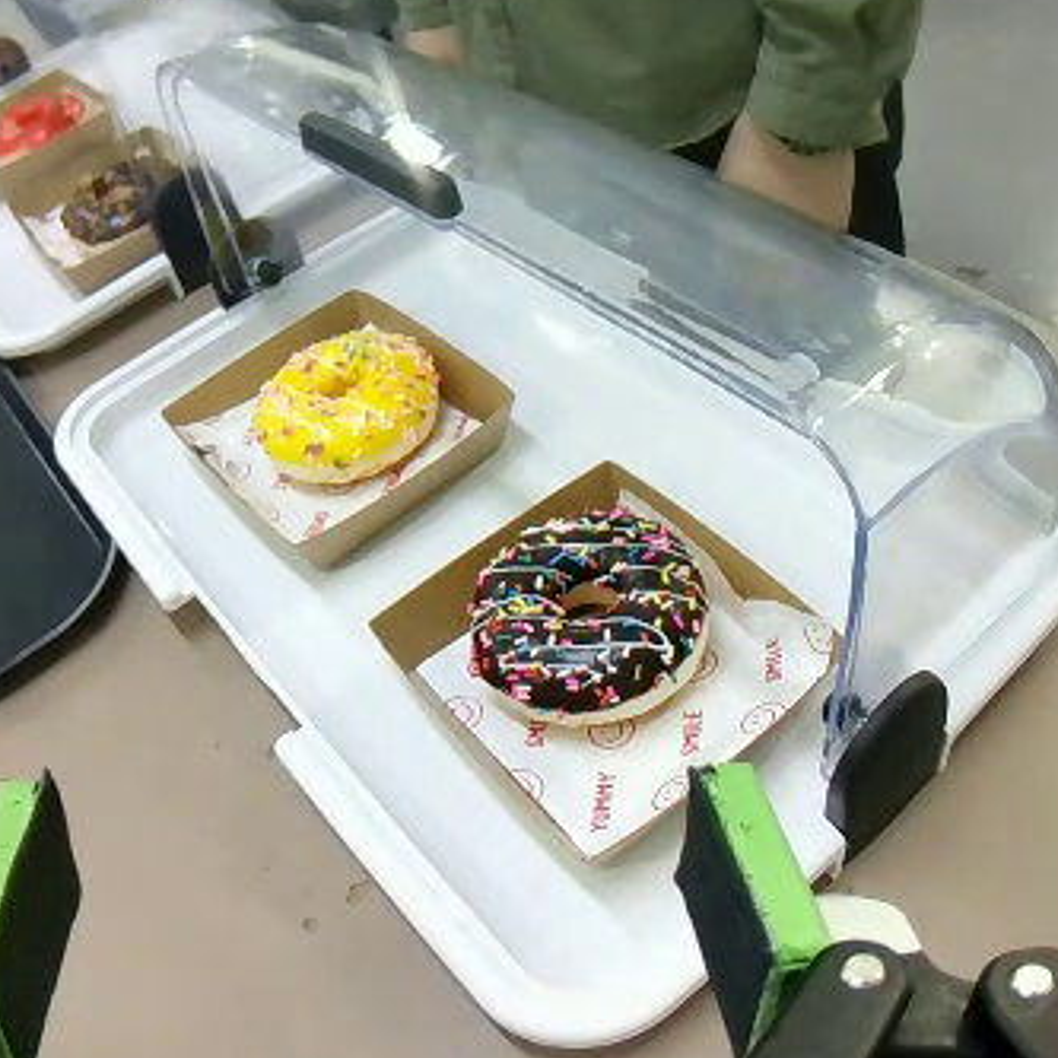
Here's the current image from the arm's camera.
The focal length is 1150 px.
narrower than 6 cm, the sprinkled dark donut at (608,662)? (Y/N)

N

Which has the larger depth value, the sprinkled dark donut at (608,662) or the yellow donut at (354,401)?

the yellow donut

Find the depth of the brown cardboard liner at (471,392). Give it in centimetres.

56.6 cm

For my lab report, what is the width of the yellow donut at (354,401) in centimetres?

9.3 cm

